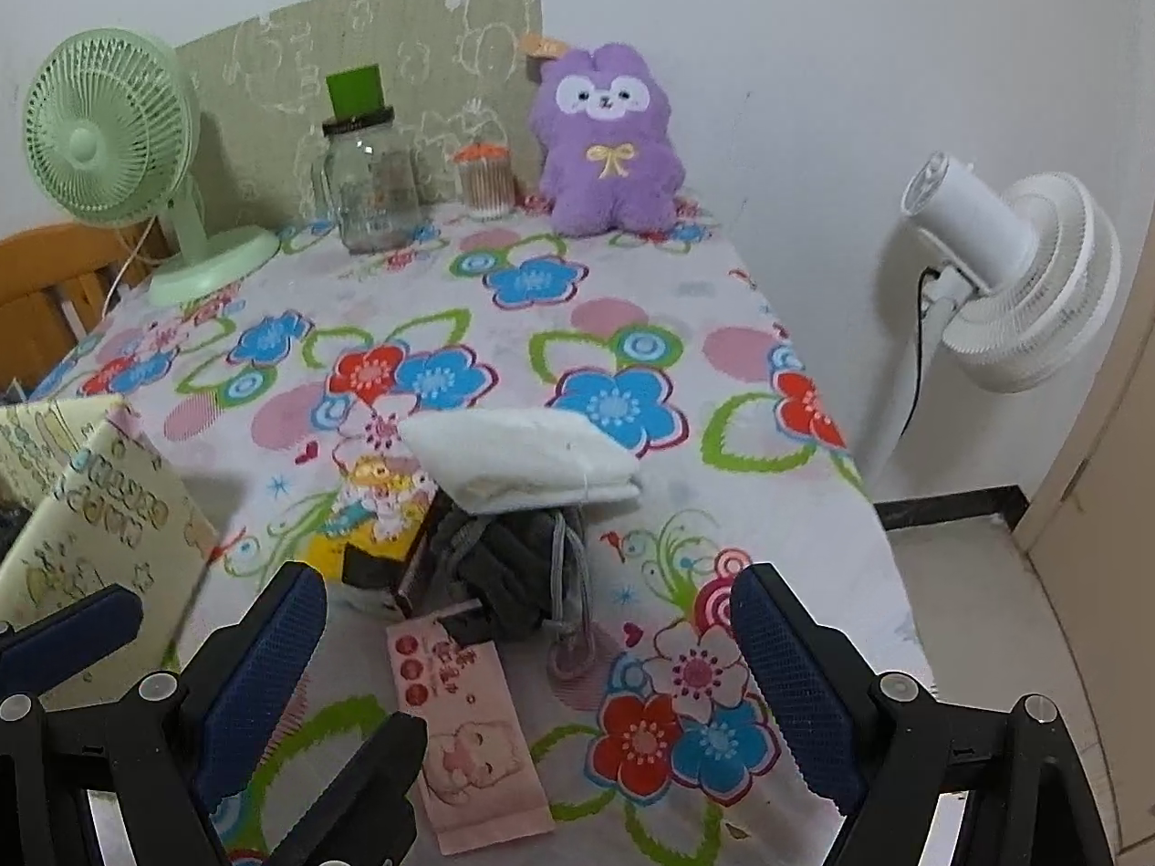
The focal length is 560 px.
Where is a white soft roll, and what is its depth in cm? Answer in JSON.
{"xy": [497, 461], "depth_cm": 21.4}
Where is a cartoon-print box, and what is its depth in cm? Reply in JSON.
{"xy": [112, 510], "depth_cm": 18.5}
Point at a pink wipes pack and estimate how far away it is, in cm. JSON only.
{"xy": [483, 795], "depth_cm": 15.7}
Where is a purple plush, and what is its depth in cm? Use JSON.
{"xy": [599, 115], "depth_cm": 47.2}
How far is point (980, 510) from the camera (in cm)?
98.9
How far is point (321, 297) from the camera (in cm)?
47.5
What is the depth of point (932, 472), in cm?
92.4
